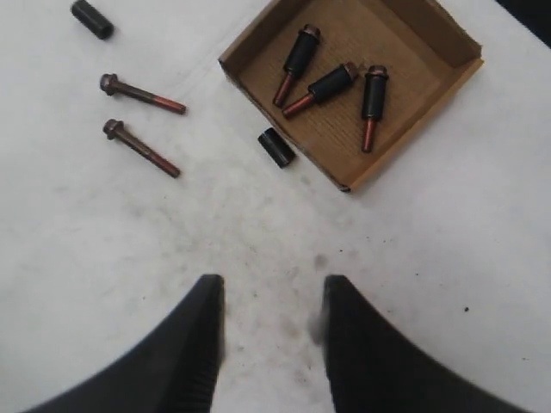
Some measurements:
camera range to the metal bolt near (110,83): 36.7 cm
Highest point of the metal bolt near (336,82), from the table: 1.9 cm
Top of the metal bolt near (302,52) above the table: 2.0 cm
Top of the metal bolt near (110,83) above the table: 1.6 cm
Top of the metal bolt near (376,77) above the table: 2.0 cm
